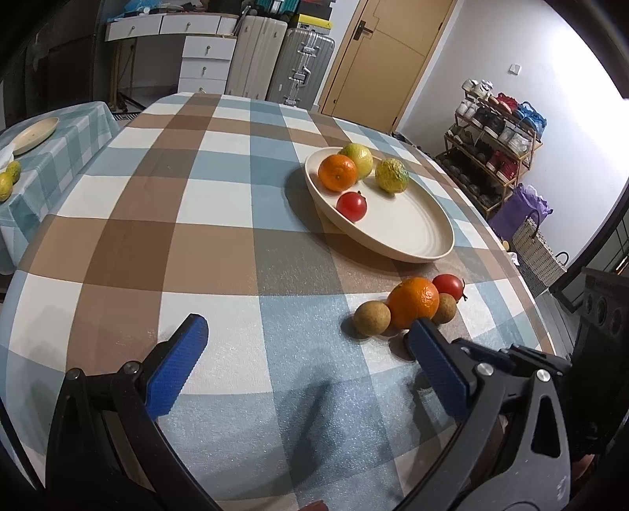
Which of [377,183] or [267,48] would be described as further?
[267,48]

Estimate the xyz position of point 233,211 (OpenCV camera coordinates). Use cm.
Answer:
(-6.6, -3.0, 20.6)

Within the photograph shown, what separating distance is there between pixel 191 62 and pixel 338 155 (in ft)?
5.457

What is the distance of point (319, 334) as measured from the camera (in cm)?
15.3

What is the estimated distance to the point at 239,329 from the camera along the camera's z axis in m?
0.139

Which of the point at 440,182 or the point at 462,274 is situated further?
the point at 440,182

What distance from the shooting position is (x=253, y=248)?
7.30 inches

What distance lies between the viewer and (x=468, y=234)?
1.122 feet

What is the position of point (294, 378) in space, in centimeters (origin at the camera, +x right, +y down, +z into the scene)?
(-0.8, 7.8, 12.8)

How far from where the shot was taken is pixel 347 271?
0.201 metres

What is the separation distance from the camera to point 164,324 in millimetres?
122

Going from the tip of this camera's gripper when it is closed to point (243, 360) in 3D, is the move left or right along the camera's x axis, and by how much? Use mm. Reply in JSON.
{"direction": "left", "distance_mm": 37}

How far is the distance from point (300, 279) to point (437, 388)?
12.4 centimetres

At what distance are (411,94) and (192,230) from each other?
292.4 cm

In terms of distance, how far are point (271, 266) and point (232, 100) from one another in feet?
1.391

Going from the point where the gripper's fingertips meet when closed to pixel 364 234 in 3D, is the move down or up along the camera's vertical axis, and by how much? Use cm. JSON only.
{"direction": "up", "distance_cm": 4.4}

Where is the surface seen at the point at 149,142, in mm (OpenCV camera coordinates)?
(-204, -134, 243)

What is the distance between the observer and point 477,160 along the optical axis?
1.334m

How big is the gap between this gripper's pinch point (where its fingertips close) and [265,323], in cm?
3.5

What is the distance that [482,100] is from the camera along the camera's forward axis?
3.915 ft

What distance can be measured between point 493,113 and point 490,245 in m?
1.557

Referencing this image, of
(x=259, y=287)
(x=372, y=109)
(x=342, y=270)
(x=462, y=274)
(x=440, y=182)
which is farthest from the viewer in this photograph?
(x=372, y=109)

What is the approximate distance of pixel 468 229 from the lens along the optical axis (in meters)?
0.360

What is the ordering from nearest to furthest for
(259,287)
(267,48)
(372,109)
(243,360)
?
(243,360)
(259,287)
(267,48)
(372,109)

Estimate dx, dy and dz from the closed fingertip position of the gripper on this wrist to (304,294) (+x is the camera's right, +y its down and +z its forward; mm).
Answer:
(-2, 0, 41)

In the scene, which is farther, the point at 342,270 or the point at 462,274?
the point at 462,274

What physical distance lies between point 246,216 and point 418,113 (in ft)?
9.273
